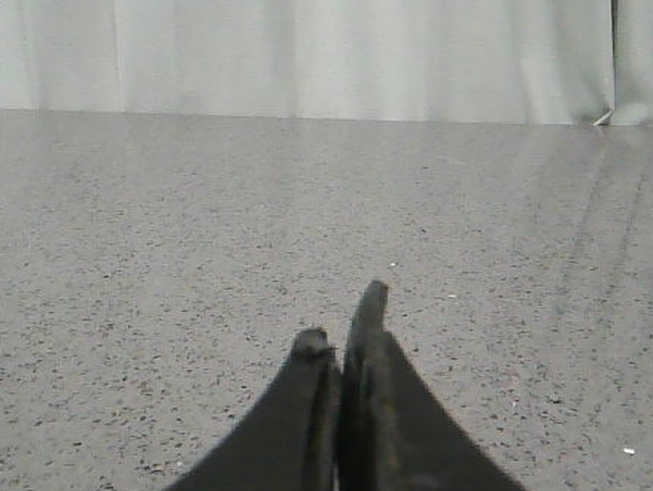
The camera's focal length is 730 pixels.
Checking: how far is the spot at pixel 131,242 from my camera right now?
450 mm.

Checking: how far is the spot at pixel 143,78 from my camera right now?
767 mm.

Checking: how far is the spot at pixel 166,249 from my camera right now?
438 mm.

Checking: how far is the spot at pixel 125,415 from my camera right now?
284 mm.

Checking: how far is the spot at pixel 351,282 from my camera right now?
398 mm.

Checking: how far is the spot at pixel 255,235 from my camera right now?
463 mm.

